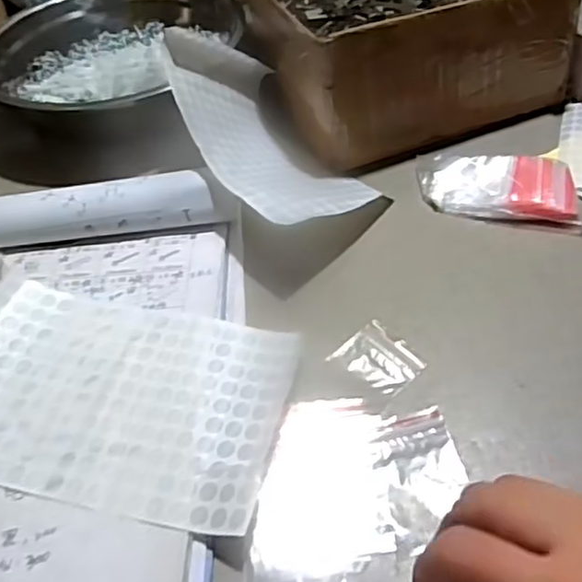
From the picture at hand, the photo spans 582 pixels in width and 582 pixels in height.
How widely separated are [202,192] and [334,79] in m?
0.131

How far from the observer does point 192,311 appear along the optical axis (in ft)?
1.460

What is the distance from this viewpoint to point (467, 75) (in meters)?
0.504

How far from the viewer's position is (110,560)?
354 mm

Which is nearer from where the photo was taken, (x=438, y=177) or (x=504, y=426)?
(x=504, y=426)

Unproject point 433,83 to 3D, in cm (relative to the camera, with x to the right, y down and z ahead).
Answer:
(11.8, -17.2, 49.7)

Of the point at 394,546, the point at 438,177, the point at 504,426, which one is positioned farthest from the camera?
the point at 438,177

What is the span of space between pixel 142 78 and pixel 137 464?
352mm

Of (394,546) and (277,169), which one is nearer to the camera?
(394,546)

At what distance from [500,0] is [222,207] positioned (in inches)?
10.93

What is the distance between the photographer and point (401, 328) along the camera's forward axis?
1.400 ft

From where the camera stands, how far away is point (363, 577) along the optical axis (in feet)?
1.110

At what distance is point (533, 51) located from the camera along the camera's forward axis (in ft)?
1.666

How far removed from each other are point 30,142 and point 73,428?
0.323 metres

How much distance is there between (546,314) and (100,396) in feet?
0.943

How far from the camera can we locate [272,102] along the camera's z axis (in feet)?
1.962

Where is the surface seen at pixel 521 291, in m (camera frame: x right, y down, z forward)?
(0.161, -0.002, 0.437)

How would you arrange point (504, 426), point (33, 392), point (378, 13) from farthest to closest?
point (378, 13) > point (33, 392) > point (504, 426)

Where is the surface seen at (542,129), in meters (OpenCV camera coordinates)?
(0.232, -0.149, 0.550)

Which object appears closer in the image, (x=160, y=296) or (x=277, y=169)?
(x=160, y=296)

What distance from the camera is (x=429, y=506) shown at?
0.351 m

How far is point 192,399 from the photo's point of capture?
1.319ft

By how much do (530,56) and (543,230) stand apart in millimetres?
163
